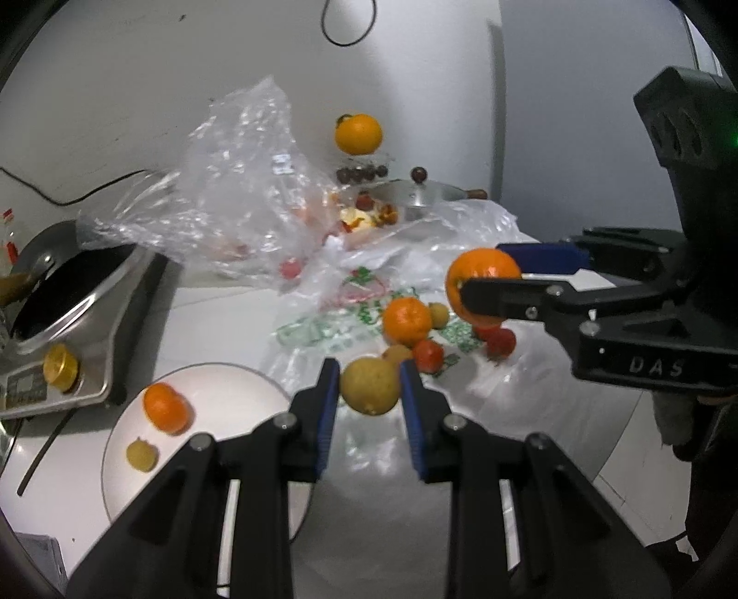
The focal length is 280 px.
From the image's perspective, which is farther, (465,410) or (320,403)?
(465,410)

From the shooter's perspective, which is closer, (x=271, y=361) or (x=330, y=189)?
(x=271, y=361)

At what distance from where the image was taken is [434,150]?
0.71m

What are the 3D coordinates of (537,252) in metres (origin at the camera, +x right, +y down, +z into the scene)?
(0.096, -0.026, 0.137)

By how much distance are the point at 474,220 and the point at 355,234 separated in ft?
0.47

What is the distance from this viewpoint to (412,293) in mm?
320

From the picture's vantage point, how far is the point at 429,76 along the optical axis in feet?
1.90

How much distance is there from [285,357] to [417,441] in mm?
178

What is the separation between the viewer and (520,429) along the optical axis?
17.4 cm

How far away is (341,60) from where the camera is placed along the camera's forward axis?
0.48 metres

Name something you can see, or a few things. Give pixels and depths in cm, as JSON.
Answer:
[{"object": "mandarin", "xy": [407, 321], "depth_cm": 23.6}, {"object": "yellow-brown round fruit", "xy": [370, 386], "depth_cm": 10.8}]

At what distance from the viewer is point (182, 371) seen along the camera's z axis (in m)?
0.20

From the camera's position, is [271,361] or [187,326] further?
[187,326]

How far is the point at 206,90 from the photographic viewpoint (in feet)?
1.28

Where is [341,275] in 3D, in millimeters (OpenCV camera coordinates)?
(-25, -23, 284)

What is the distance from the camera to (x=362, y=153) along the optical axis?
514 mm

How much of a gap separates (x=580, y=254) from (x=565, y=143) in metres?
0.53

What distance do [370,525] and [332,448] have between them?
62mm
